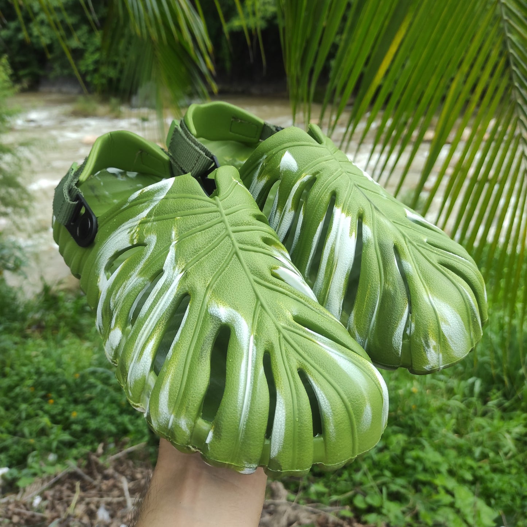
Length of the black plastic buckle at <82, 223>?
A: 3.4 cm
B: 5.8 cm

A: 3.4 cm

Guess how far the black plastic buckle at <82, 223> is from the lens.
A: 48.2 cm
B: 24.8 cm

A: 48.2 cm

